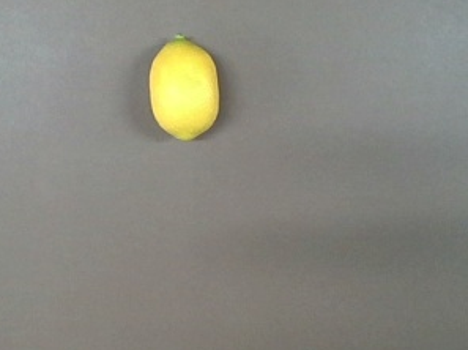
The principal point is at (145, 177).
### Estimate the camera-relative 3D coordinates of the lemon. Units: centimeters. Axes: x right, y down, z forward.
3.3, -9.0, 52.1

